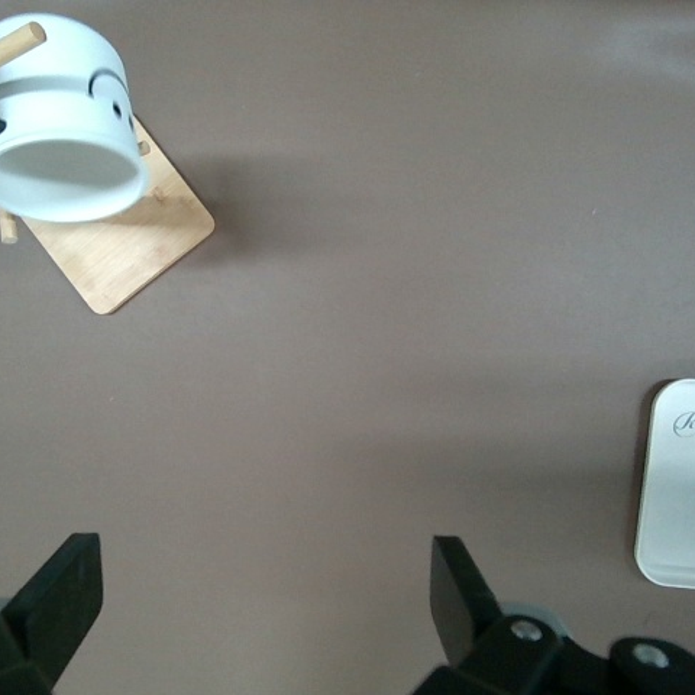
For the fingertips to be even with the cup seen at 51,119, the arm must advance 15.0cm.
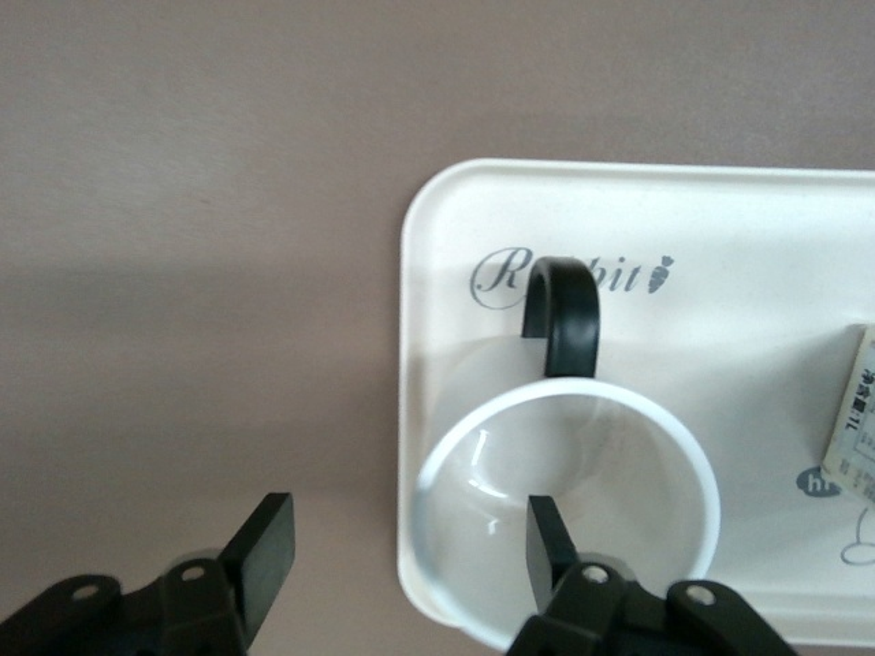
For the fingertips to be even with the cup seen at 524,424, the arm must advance 7.8cm.
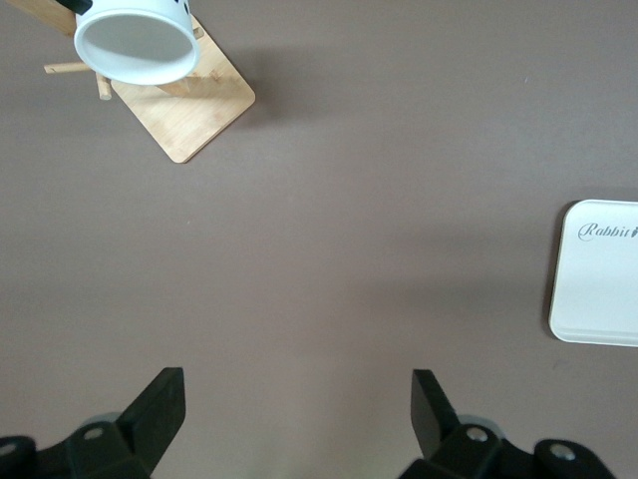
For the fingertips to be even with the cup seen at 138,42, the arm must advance 17.7cm.
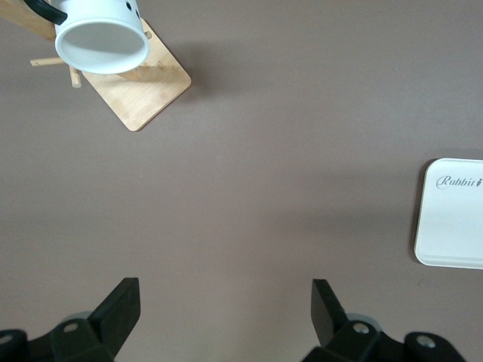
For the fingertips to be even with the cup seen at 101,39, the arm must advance 16.9cm.
